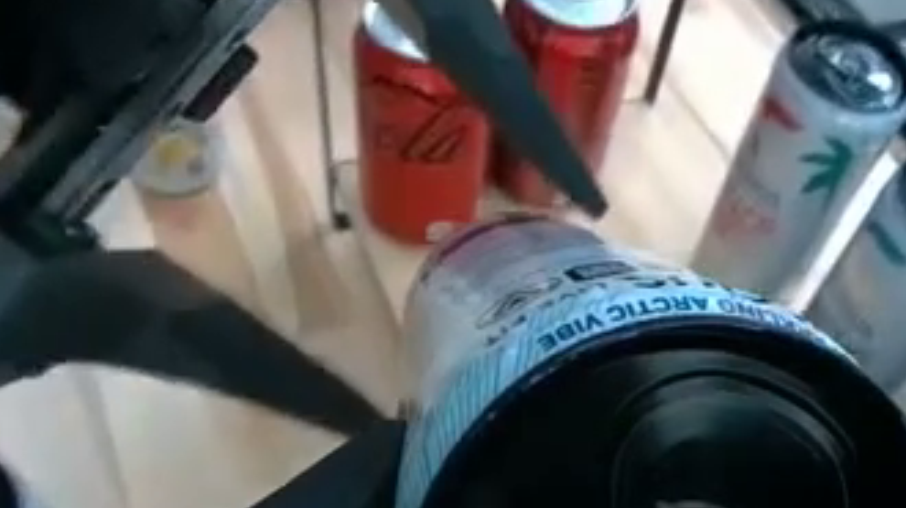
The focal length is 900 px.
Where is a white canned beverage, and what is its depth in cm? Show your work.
Pixel: (841, 89)
Edge pixels: (744, 132), (858, 181)
Span in the image = sqrt((858 - 744)^2 + (181 - 132)^2) = 124 px
Real span ≈ 5.1 cm
Depth = focal length * real span / span in the image = 900 * 5.1 / 124 = 37.0 cm
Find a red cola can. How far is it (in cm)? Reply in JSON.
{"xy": [418, 119], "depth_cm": 37.8}
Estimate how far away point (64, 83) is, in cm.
16.2
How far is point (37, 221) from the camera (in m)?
0.169
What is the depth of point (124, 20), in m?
0.157
